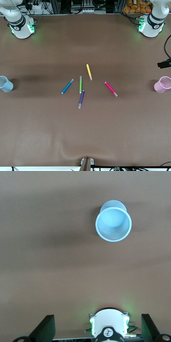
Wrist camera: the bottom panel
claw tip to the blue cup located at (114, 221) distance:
13.6 inches.
